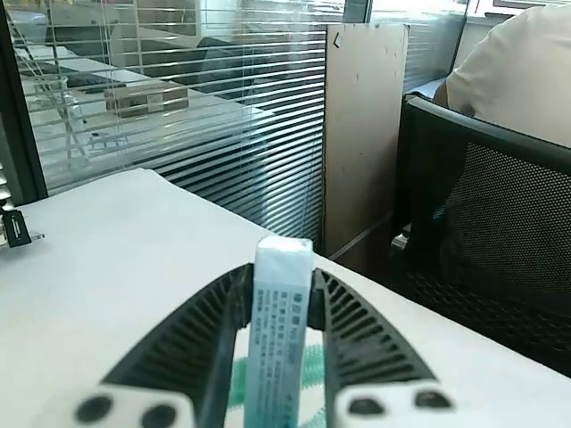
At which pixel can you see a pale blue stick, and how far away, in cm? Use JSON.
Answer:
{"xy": [278, 339], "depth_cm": 13.1}

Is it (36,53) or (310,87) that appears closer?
(36,53)

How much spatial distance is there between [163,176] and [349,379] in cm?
74.0

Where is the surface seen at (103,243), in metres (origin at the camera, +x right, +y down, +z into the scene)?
(-0.239, 0.037, 0.505)

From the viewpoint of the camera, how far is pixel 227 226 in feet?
1.850

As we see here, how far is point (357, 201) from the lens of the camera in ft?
4.270

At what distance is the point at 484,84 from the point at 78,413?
757mm

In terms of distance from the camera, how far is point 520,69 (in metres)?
0.639

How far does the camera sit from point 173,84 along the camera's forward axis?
72.9cm

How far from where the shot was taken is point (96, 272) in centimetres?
45.9

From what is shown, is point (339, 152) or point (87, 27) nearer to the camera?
point (87, 27)

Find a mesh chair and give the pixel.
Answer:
(482, 224)

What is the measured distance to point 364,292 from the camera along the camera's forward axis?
1.538 ft

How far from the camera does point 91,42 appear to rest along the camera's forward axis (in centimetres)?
60.0

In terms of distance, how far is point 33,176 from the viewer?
56.7 cm

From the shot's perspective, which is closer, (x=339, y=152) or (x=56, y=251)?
(x=56, y=251)

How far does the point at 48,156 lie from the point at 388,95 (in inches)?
35.95

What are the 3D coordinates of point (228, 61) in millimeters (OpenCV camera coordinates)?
(-133, -307, 812)

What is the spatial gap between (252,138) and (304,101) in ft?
0.661
